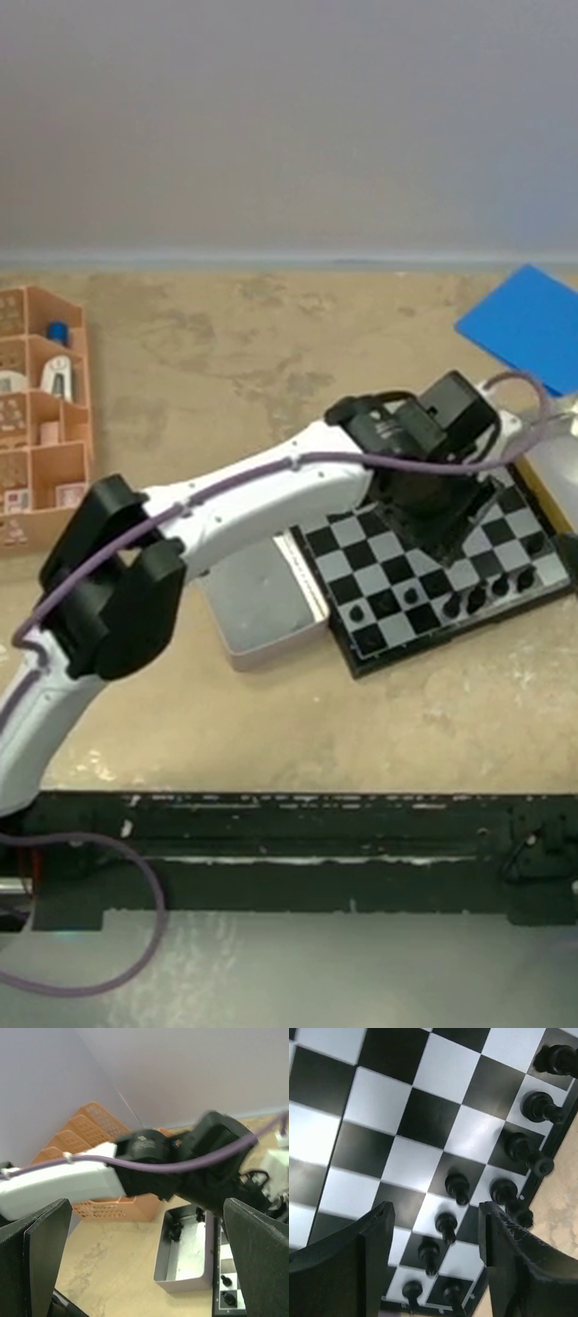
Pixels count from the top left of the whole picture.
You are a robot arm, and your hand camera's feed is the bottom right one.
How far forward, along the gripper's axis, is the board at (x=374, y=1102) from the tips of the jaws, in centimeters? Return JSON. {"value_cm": 5.6}
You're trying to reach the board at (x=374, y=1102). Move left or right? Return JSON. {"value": "left"}
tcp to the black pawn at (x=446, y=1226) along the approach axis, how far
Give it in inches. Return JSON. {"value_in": 0.7}
